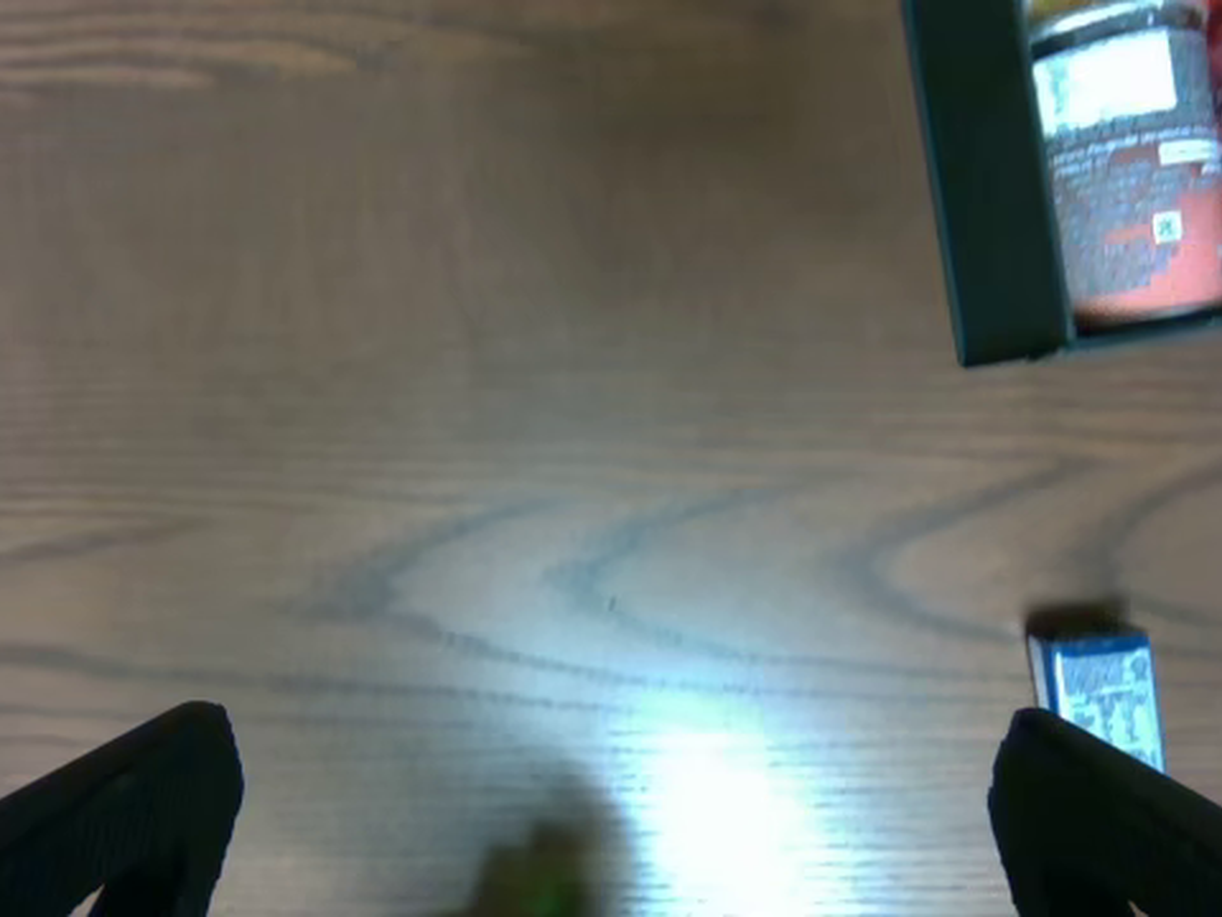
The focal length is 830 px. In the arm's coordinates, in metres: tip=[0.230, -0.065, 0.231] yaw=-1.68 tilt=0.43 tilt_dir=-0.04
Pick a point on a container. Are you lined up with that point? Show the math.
Container: pixel (1118, 52)
Going straight down, the gripper lands at: (619, 523)
Gap right in the image ≈ 0.155 m
Gap up in the image ≈ 0.157 m
Image right, in the arm's axes = (cos(yaw), sin(yaw)) = (cos(-1.68), sin(-1.68)) = (-0.109, -0.994)
Image up, in the arm's axes = (-sin(yaw), cos(yaw)) = (0.994, -0.109)
Move = gap right × image right + gap up × image up = 0.155 × (-0.109, -0.994) + 0.157 × (0.994, -0.109) = (0.139, -0.171) m
Goal = tip + move = (0.230, -0.065) + (0.139, -0.171) = (0.369, -0.236) m
Distance to move = √(0.139² + (-0.171)²) = 0.220 m
Lined up (within 0.02 m)? 0.220 ≥ 0.02, so no
